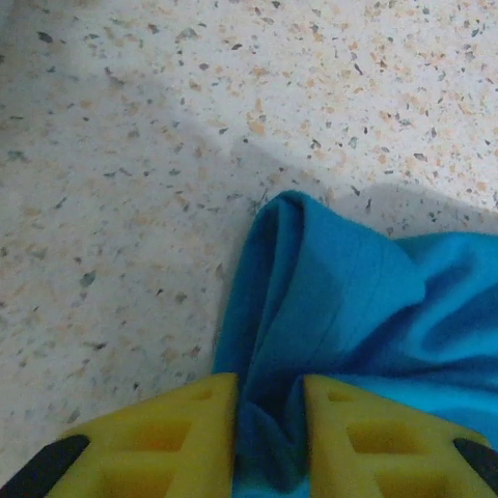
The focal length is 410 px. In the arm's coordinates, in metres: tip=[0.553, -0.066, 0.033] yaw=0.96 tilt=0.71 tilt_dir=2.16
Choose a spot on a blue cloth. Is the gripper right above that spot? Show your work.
Blue cloth: pixel (467, 327)
Where the gripper would land: (269, 396)
Gap right in the image ≈ 0.054 m
Gap up in the image ≈ 0.016 m
Image right, in the arm's axes = (cos(yaw), sin(yaw)) = (cos(0.96), sin(0.96)) = (0.574, 0.819)
Image up, in the arm's axes = (-sin(yaw), cos(yaw)) = (-0.819, 0.574)
Move = gap right * image right + gap up * image up = 0.054 * (0.574, 0.819) + 0.016 * (-0.819, 0.574) = (0.018, 0.053) m
Target = tip + move = (0.553, -0.066) + (0.018, 0.053) = (0.571, -0.013) m
Distance to move = sqrt(0.018^2 + 0.053^2) = 0.056 m
Lined up (within 0.02 m)? 0.056 >= 0.02, so no
